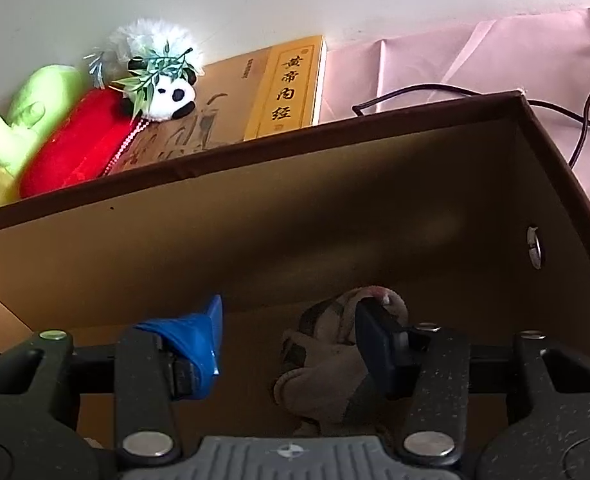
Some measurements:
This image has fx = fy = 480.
So how far away from us is the surface at (x=102, y=160) in this picture? No need to be exact. Answer in a sentence.
Answer: In camera coordinates, the surface at (x=102, y=160) has a depth of 0.42 metres.
So how far away from us is the surface at (x=264, y=449) in this picture? No need to be exact. Answer in a sentence.
Answer: In camera coordinates, the surface at (x=264, y=449) has a depth of 0.06 metres.
So how far away from us is the surface at (x=74, y=20) in this picture? No need to be exact. Answer in a sentence.
Answer: In camera coordinates, the surface at (x=74, y=20) has a depth of 0.46 metres.
